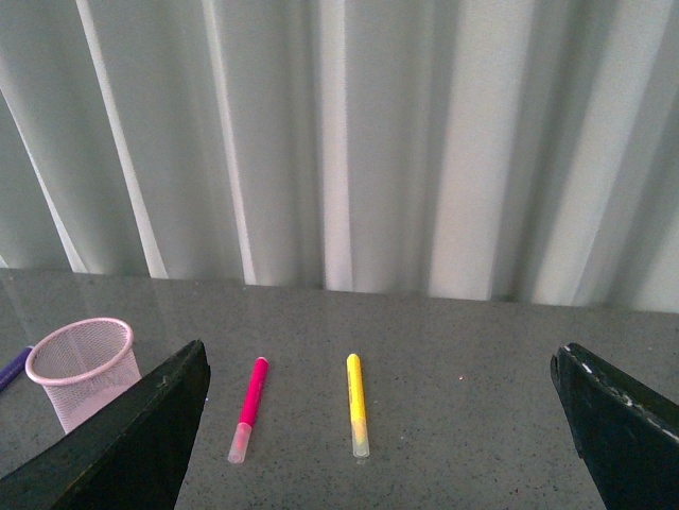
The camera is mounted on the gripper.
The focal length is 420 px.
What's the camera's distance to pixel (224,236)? Estimated at 700 millimeters.
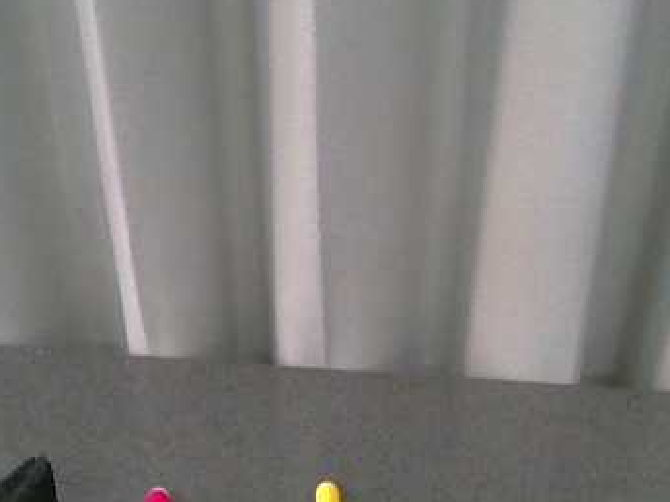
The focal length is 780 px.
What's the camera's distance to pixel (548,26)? Estimated at 529 millimeters.
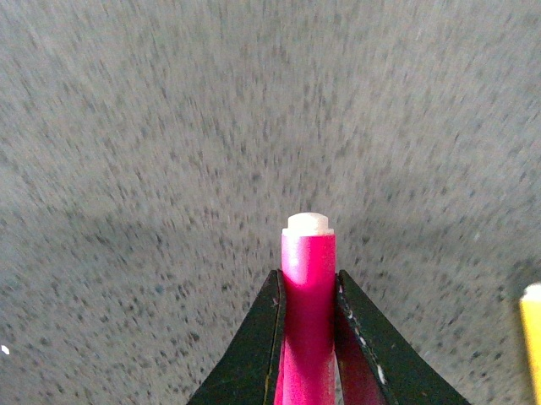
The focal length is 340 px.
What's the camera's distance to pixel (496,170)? Estimated at 138 millimeters.
